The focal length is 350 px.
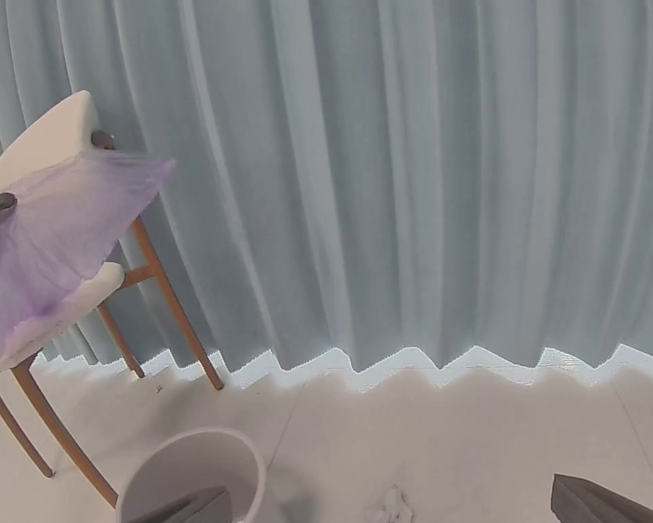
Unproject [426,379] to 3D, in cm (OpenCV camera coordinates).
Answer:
(23.7, 28.1, 78.3)

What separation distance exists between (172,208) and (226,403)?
0.50 meters

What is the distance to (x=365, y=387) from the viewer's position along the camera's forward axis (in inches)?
31.65

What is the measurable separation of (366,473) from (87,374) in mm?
1158

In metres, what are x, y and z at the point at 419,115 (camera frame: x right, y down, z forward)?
(0.160, -0.268, 0.607)

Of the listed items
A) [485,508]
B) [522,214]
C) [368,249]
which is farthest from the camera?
[368,249]

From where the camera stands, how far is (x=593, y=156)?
52.4 centimetres

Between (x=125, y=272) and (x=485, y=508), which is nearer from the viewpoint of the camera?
(x=485, y=508)

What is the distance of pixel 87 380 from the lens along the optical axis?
3.760 feet

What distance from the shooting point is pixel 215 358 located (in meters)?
1.02

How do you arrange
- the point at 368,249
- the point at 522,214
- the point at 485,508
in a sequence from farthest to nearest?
1. the point at 368,249
2. the point at 522,214
3. the point at 485,508

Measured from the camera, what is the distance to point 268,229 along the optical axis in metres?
0.80

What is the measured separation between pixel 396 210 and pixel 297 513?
2.026 ft

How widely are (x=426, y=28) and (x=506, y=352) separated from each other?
27.80 inches

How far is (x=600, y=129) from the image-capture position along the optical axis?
501mm

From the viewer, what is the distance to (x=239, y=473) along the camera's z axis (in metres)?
0.50

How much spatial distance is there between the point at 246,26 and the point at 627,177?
30.80 inches

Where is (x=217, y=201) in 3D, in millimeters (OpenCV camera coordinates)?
(-261, -145, 846)

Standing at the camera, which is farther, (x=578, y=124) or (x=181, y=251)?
(x=181, y=251)

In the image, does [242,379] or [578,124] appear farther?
[242,379]

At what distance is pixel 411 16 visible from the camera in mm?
535

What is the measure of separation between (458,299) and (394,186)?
0.29 metres

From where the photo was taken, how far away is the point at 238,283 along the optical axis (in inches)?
36.47
